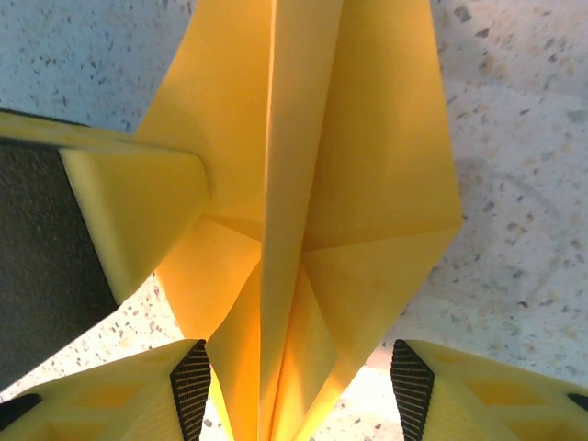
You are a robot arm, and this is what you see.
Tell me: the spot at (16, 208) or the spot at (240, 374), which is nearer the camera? The spot at (16, 208).
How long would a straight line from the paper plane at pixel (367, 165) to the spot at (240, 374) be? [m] 0.064 m.
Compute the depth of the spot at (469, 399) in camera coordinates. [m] 0.061 m.
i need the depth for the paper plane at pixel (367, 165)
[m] 0.089 m.
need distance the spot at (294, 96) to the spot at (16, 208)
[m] 0.058 m.
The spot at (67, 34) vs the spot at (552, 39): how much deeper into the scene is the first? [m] 0.055 m.
